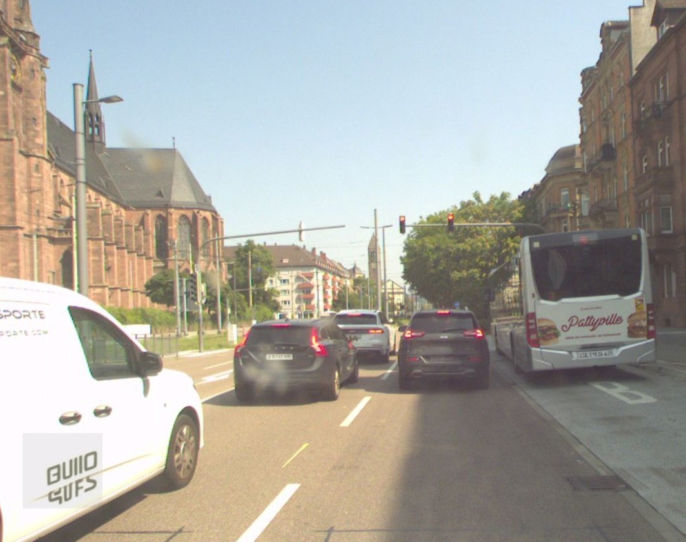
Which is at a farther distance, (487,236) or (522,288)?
(487,236)

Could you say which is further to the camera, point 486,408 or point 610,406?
point 486,408

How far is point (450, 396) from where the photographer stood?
36.9ft

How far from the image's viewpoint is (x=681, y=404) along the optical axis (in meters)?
8.50

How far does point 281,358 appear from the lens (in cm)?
1091

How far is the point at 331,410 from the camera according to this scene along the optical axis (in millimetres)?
10138

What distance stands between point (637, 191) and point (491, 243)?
3215 cm

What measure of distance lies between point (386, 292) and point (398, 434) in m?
53.2

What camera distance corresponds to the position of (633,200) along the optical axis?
39.2 meters

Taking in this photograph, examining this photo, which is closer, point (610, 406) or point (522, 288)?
point (610, 406)

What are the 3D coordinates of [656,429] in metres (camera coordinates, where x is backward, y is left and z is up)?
(-7.09, -3.86, -1.91)

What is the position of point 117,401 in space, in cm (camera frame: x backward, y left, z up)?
(-477, 159, -94)

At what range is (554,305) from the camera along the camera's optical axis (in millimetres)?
11714

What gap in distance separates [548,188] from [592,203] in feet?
63.0

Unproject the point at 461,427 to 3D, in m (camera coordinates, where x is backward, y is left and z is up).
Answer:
(-8.24, -1.64, -2.10)

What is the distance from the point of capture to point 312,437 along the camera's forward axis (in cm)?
784

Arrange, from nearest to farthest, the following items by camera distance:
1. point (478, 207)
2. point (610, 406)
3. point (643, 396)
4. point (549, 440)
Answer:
point (549, 440) → point (610, 406) → point (643, 396) → point (478, 207)

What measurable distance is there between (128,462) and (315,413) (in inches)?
206

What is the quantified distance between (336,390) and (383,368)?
20.6 ft

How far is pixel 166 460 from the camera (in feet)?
18.1

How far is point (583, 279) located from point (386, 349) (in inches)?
321

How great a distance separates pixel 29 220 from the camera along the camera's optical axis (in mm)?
76575

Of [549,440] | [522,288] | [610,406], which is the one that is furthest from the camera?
[522,288]
